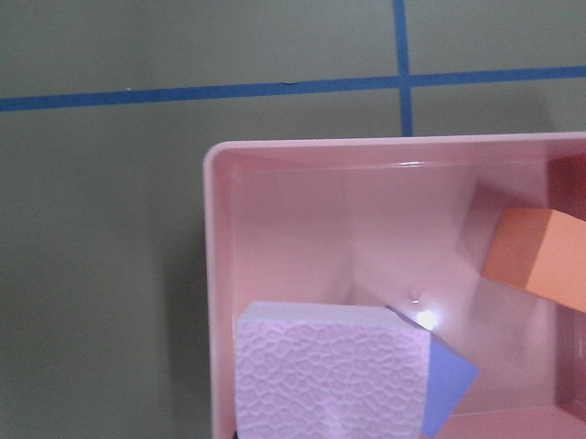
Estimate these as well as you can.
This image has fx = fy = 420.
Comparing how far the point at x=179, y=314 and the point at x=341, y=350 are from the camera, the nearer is the point at x=341, y=350.
